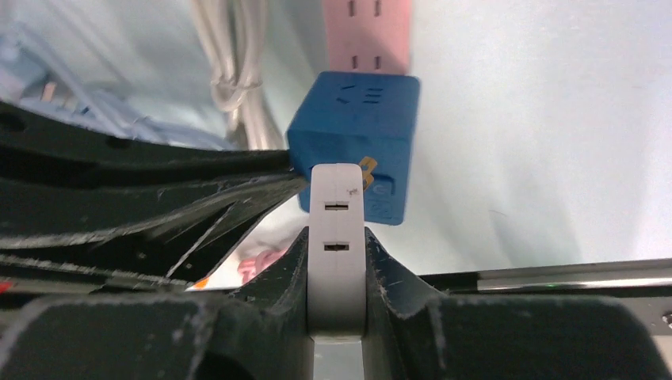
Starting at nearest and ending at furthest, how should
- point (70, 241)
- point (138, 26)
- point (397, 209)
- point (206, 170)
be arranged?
1. point (70, 241)
2. point (206, 170)
3. point (397, 209)
4. point (138, 26)

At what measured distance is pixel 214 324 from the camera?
38mm

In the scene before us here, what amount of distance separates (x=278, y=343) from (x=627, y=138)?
0.248 metres

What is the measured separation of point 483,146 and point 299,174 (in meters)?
0.140

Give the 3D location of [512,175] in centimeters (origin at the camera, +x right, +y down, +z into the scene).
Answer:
(12.7, -1.2, 24.9)

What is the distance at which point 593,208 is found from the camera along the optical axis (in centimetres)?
25.3

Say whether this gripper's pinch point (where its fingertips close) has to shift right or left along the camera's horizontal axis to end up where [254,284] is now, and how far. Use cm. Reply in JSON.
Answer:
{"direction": "left", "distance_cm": 2.0}

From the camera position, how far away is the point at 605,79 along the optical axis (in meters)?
0.189

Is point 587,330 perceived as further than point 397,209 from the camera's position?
No

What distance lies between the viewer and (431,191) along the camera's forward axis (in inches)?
10.98

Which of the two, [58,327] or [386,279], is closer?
[58,327]

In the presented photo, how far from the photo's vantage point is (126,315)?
33 mm

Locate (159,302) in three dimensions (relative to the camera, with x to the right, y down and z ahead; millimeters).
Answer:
(-18, 11, 34)

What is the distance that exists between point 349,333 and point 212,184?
0.294 feet

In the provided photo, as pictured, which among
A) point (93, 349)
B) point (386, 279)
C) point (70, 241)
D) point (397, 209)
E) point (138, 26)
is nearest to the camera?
point (93, 349)

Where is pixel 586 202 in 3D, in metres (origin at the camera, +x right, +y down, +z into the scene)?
(0.183, 0.008, 0.250)

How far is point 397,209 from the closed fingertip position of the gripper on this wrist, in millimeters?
42

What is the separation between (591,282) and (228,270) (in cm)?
40.9

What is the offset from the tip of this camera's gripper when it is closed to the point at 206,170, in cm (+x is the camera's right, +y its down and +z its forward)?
(-6.0, -2.7, 0.5)

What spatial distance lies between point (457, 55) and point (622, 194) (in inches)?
6.24

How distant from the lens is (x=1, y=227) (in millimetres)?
96

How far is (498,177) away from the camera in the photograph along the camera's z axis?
254mm

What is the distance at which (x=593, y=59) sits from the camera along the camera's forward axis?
0.183 meters

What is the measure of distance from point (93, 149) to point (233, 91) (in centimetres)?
10.7

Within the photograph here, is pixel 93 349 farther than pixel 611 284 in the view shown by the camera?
No

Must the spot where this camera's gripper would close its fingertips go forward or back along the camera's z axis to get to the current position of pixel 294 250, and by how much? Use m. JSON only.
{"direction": "back", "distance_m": 0.041}

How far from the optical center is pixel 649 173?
222 millimetres
